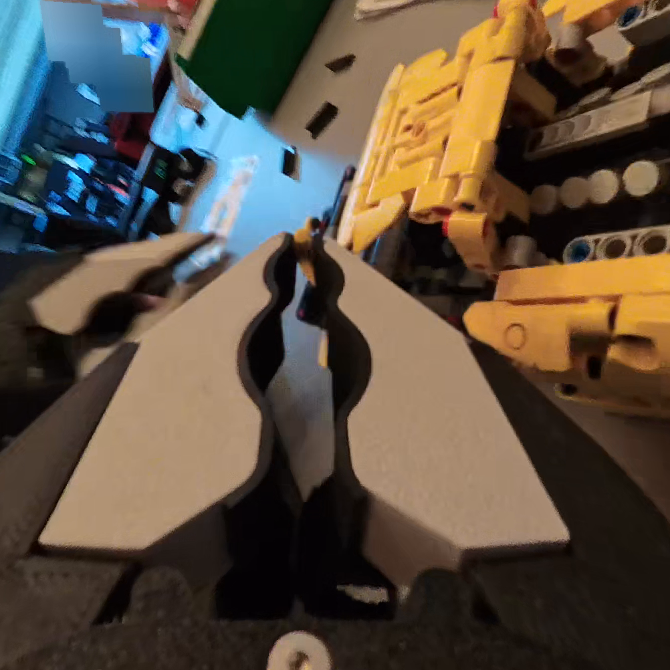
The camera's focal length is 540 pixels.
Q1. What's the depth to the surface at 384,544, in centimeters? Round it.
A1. 7

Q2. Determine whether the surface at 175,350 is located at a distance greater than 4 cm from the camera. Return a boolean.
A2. True

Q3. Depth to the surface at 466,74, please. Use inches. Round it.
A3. 6

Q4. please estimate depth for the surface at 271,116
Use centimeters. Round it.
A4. 56

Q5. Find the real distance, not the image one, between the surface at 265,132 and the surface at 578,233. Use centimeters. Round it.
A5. 48

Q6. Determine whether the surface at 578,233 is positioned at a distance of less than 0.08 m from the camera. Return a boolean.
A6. False

